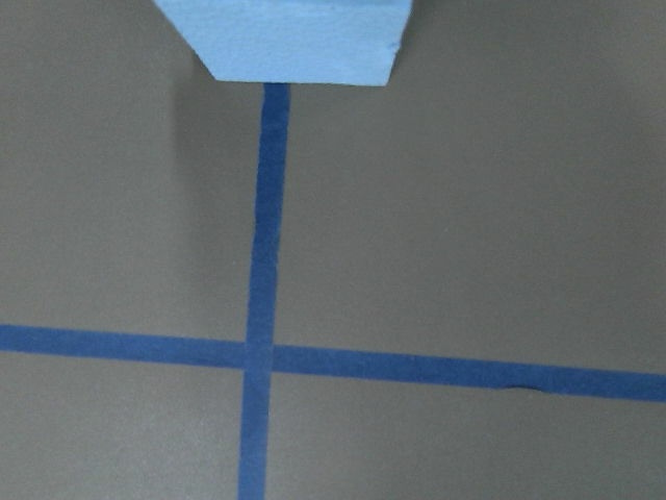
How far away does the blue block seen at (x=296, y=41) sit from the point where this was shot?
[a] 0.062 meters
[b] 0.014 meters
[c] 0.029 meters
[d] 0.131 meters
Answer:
d
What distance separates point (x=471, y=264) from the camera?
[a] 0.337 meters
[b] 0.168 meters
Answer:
b
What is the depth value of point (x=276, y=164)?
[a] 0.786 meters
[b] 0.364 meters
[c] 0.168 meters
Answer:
c
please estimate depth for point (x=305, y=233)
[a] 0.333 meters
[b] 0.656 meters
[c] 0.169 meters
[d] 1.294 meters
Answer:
c
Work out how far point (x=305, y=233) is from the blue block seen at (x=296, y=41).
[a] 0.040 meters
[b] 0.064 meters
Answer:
b
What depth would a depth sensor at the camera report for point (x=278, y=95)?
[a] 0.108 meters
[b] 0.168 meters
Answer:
b
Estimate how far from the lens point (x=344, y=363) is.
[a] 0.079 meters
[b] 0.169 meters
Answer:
b
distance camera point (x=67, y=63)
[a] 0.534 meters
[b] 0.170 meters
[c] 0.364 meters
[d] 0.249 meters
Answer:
b
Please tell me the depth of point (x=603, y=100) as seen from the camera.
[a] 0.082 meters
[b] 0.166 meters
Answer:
b
